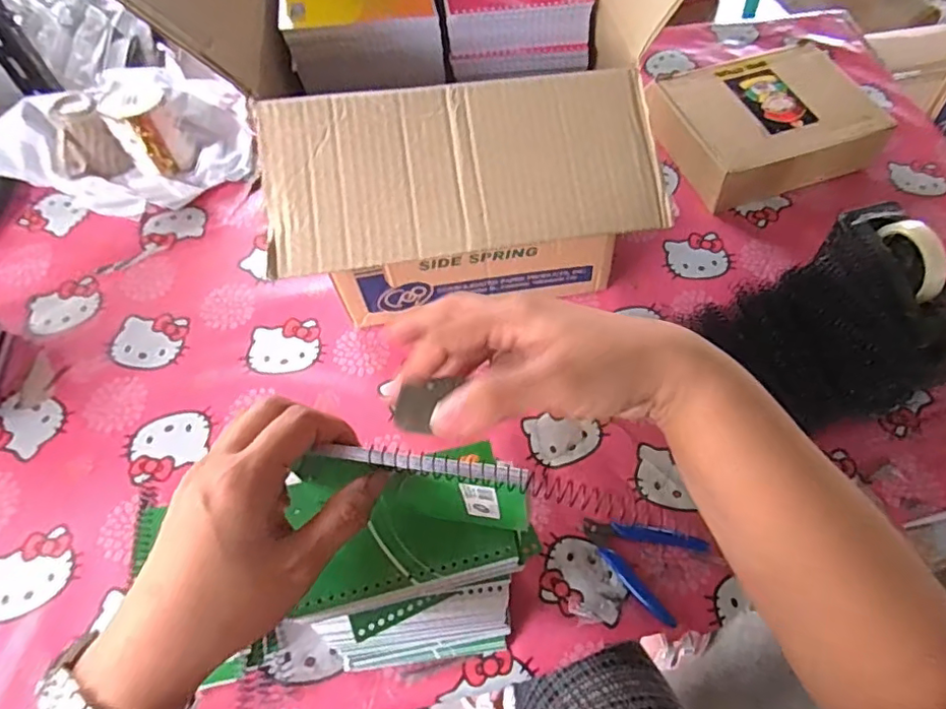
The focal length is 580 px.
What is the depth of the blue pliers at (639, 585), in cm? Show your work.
Edge pixels: (586, 521), (675, 626)
Actual span across the view: about 13.3 cm
Span in pixels = sqrt((675 - 586)^2 + (626 - 521)^2) = 138 px
Distance from the camera = focal length * actual span / span in pixels = 580 * 13.3 / 138 = 55.9 cm
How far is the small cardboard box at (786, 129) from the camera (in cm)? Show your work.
Edge pixels: (667, 155), (868, 95)
Actual span across the view: about 29.7 cm
Span in pixels = sqrt((868 - 667)^2 + (155 - 95)^2) = 210 px
Distance from the camera = focal length * actual span / span in pixels = 580 * 29.7 / 210 = 82.0 cm
